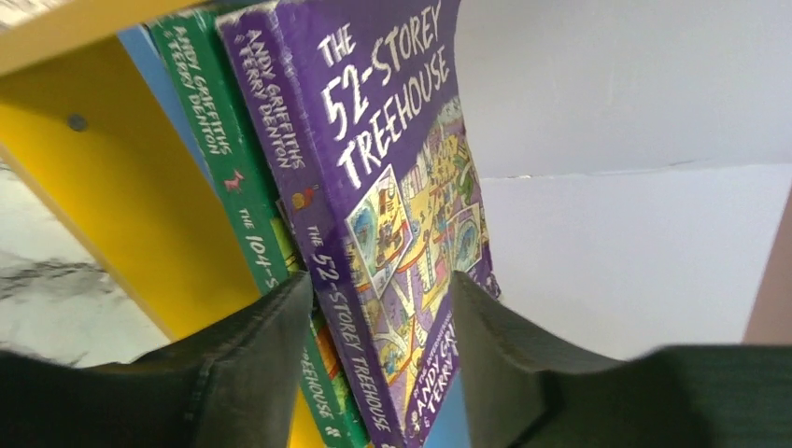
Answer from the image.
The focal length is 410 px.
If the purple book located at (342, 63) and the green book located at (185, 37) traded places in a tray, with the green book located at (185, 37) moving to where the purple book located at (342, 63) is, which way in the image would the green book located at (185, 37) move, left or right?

Right.

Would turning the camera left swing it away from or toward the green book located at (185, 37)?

Toward.

